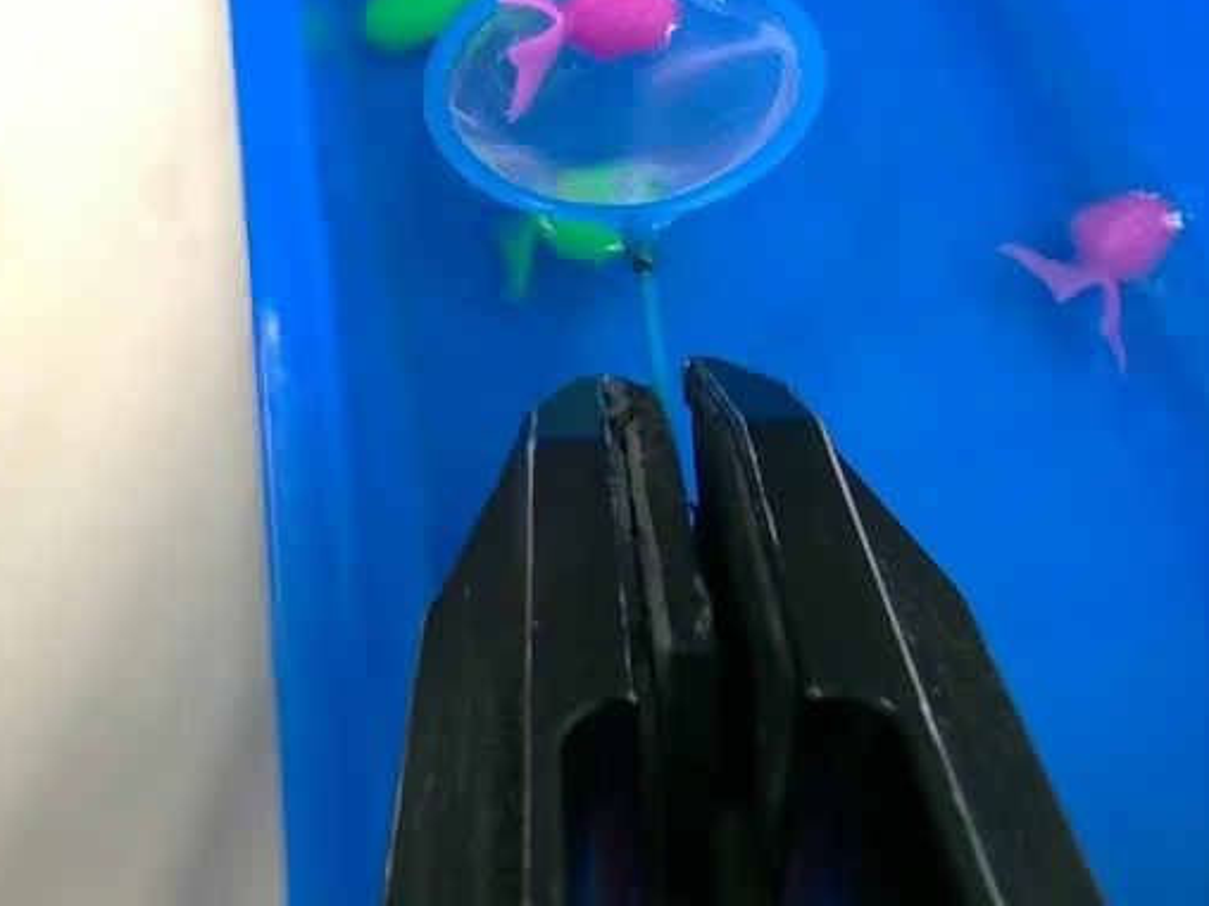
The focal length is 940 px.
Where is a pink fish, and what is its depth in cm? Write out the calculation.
Pixel: (1122, 234)
Edges: (1073, 296), (1167, 202)
Apparent span = √((1167 − 1073)² + (296 − 202)²) = 133 px
Physical span ≈ 2.6 cm
Depth = focal length × physical span ÷ apparent span = 940 × 2.6 ÷ 133 = 18.4 cm
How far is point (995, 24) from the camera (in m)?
0.23
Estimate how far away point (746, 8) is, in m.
0.18
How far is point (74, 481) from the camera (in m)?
0.19
